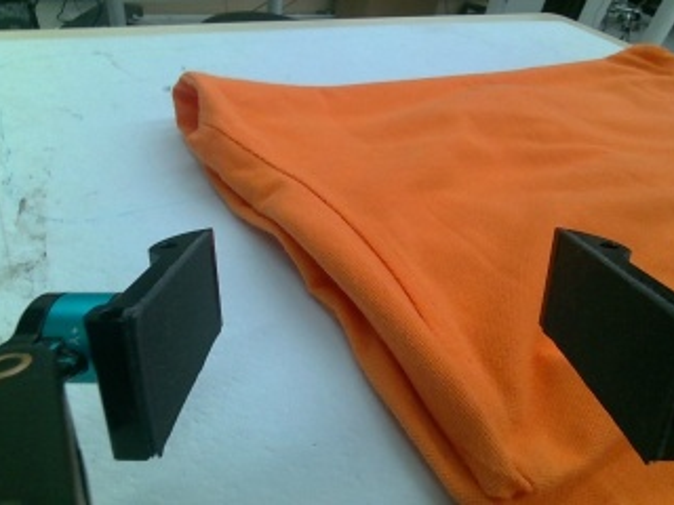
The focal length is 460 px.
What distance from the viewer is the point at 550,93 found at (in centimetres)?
34.4

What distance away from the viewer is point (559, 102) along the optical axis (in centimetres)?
33.7

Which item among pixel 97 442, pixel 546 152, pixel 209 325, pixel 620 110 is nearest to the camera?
pixel 209 325

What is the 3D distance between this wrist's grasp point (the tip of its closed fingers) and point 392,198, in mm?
108

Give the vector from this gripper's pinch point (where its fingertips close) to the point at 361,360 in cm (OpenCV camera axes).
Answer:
(-0.3, 3.5, 4.3)

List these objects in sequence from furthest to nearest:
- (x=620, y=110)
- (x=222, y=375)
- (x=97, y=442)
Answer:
(x=620, y=110) → (x=222, y=375) → (x=97, y=442)

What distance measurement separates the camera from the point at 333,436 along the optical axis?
13.8cm

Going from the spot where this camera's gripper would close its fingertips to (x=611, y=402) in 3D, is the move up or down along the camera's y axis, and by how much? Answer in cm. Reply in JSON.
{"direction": "down", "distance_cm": 2.6}

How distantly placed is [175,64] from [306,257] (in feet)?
0.693

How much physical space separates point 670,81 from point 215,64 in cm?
37.9

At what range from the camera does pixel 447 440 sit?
133 millimetres

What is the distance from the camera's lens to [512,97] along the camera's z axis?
0.321 m

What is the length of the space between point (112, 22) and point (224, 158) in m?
1.620

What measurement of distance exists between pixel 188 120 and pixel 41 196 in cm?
7.7

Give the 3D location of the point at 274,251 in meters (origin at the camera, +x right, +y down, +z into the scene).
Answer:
(-0.026, 0.000, 0.192)

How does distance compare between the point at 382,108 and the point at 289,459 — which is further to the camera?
the point at 382,108

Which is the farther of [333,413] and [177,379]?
[333,413]

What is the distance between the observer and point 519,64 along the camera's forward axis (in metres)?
0.421

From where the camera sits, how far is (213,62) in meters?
0.322

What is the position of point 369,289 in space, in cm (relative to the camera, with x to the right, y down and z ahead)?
(1.1, 1.2, 15.0)

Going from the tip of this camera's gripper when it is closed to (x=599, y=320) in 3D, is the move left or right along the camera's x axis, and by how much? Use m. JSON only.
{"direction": "right", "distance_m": 0.039}

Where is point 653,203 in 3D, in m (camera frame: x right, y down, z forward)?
(0.163, -0.025, 0.232)

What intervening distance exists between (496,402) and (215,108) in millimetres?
171

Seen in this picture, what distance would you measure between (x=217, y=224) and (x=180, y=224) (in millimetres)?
16

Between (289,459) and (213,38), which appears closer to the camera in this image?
(289,459)

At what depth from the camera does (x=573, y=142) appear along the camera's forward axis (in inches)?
11.86

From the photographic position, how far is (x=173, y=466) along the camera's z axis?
0.410 feet
